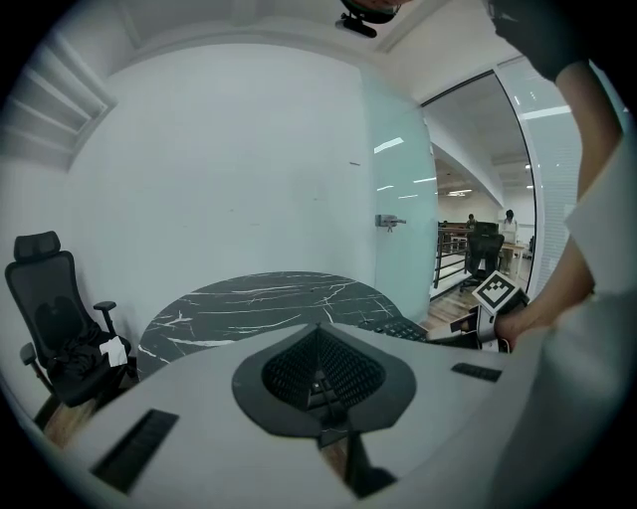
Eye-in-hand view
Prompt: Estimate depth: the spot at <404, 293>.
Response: 110.7 centimeters.

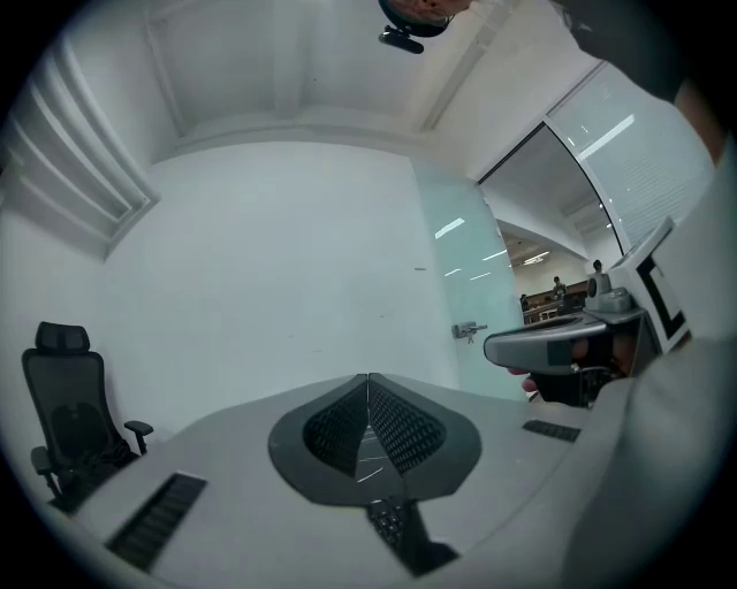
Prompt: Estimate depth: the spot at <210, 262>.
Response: 75.7 centimeters.

